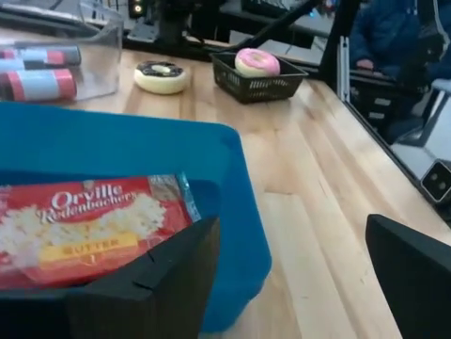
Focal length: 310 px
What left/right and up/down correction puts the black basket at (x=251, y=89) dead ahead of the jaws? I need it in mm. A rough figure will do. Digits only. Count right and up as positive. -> -39, 10
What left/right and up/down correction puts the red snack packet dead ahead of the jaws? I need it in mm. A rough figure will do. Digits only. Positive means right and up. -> -166, -64
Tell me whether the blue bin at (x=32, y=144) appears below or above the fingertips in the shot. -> above
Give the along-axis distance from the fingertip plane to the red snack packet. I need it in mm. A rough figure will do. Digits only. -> 97
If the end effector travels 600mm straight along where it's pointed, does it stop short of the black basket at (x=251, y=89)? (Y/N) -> N
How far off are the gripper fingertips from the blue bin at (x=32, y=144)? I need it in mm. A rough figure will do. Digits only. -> 282
